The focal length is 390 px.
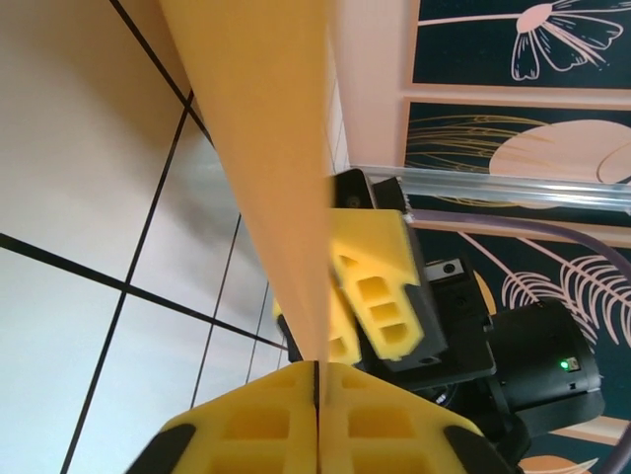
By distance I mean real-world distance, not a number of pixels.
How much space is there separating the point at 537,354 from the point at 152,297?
0.701 feet

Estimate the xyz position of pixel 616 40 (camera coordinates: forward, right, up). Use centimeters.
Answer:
(47.6, 37.2, 24.3)

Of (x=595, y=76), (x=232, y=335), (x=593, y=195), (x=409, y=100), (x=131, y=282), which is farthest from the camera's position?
(x=593, y=195)

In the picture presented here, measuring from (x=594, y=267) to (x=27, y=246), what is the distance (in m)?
0.898

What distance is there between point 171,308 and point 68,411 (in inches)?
2.83

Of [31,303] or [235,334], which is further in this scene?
[235,334]

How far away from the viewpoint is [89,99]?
0.145 m

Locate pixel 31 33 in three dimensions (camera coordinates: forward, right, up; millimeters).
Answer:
(121, -88, 64)

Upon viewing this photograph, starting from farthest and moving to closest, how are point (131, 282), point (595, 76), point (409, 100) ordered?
point (409, 100), point (595, 76), point (131, 282)

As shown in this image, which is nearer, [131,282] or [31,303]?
[31,303]

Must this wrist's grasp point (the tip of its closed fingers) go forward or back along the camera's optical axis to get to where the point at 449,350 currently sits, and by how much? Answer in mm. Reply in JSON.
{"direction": "forward", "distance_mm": 76}

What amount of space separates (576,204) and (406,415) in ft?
2.907

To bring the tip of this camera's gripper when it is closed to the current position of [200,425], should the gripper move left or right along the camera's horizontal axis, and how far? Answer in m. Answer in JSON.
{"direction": "left", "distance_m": 0.020}

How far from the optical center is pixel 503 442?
8.82 inches

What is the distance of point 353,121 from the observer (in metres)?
0.711

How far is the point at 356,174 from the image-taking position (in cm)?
23.1

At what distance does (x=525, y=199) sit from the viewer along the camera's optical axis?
0.806 metres

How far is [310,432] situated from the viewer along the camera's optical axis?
6.3 cm

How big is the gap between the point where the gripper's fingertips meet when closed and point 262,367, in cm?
31.5

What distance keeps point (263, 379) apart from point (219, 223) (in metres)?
0.192

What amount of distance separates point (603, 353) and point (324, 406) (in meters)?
0.847

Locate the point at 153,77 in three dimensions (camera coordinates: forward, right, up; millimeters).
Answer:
(179, -74, 75)

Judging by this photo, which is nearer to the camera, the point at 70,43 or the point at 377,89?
the point at 70,43

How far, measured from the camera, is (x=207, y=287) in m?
0.256

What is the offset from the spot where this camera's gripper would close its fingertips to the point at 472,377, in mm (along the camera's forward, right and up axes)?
(69, 66, -24)

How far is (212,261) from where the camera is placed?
0.258 metres

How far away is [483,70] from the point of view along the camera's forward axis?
1.821ft
